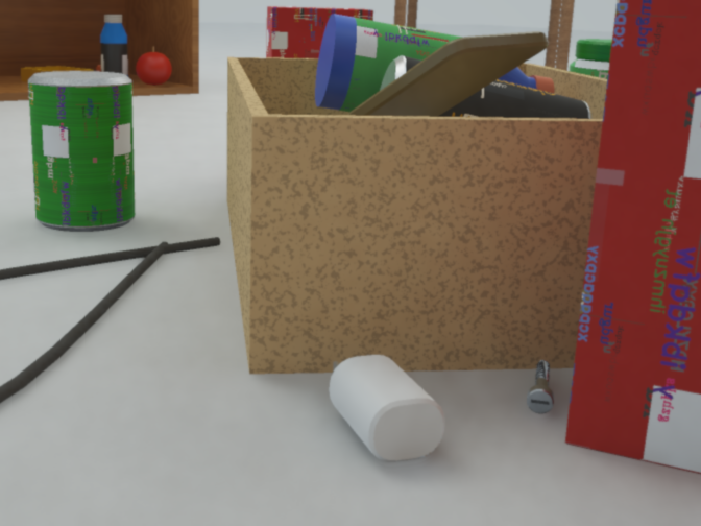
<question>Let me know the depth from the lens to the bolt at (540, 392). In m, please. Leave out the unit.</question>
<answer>0.400</answer>
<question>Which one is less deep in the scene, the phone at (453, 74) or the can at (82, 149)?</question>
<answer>phone</answer>
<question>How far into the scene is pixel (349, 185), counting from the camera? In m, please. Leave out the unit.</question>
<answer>0.412</answer>
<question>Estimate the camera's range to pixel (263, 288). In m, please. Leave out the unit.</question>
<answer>0.419</answer>
